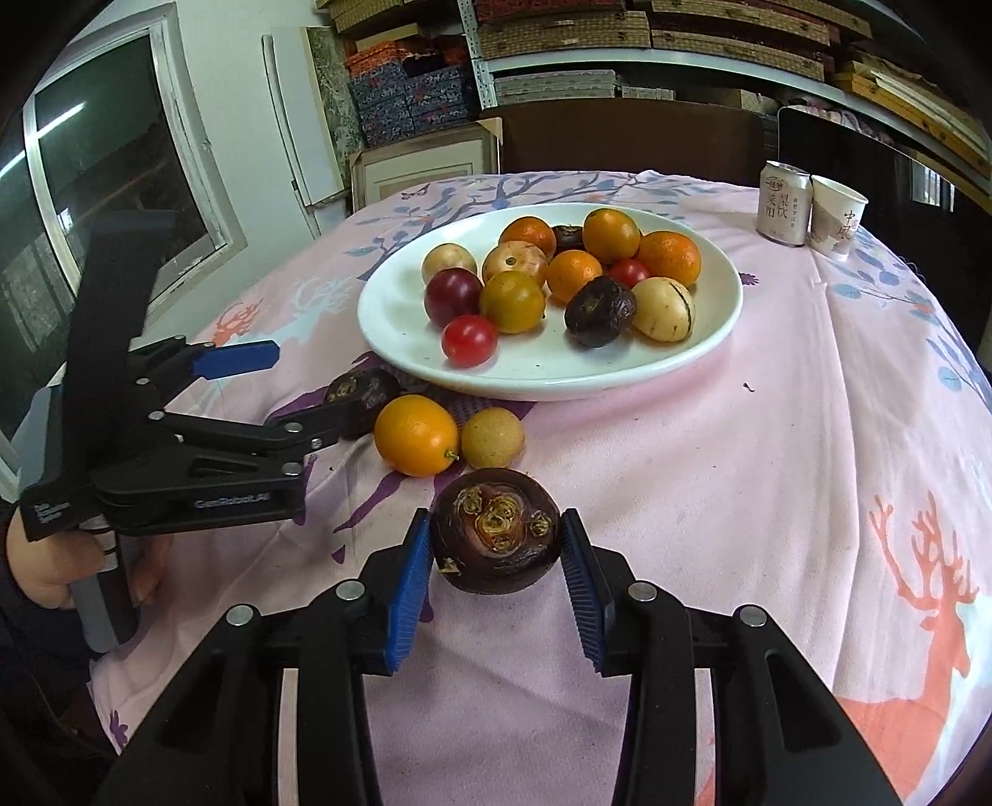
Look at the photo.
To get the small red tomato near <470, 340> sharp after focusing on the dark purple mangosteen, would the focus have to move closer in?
no
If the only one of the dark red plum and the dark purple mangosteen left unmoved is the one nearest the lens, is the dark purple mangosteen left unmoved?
yes
